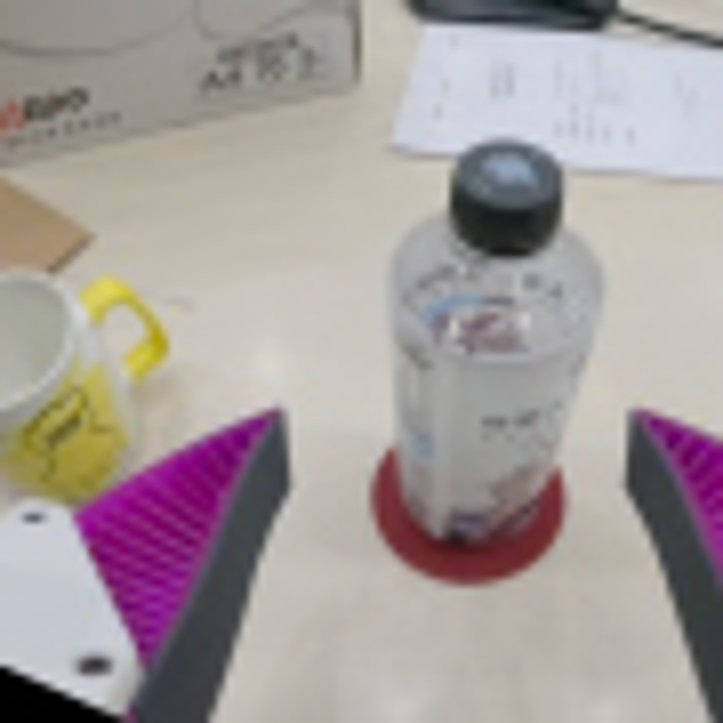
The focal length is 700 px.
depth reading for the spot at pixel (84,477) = 31.3 cm.
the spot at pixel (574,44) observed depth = 57.4 cm.
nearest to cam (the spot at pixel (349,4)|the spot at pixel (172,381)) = The spot at pixel (172,381).
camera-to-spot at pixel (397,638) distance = 29.3 cm.
